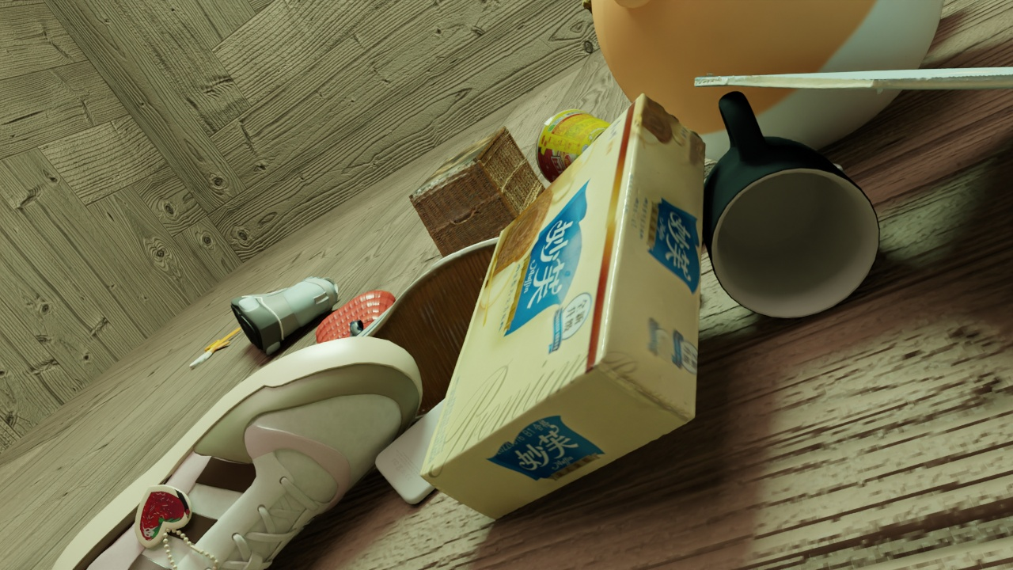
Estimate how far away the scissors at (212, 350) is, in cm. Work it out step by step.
Edges: (189, 365), (241, 329)
Actual size across the view ≈ 12.8 cm
Apparent size = √((241 - 189)² + (365 - 329)²) = 63 px
Focal length ≈ 730 px
Depth = focal length × actual size / apparent size = 730 × 12.8 / 63 = 148.3 cm
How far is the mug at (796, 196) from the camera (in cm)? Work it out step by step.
Edges: (742, 92), (742, 306)
Actual size across the view ≈ 12.3 cm
Apparent size = 306 - 92 = 214 px
Depth = focal length × actual size / apparent size = 730 × 12.3 / 214 = 42.0 cm
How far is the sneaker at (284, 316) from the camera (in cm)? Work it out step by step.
Edges: (234, 316), (338, 287)
Actual size across the view ≈ 17.9 cm
Apparent size = √((338 - 234)² + (316 - 287)²) = 108 px
Depth = focal length × actual size / apparent size = 730 × 17.9 / 108 = 121.0 cm
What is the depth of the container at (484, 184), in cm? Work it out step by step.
Edges: (426, 229), (528, 162)
Actual size across the view ≈ 16.2 cm
Apparent size = √((528 - 426)² + (229 - 162)²) = 122 px
Depth = focal length × actual size / apparent size = 730 × 16.2 / 122 = 96.9 cm
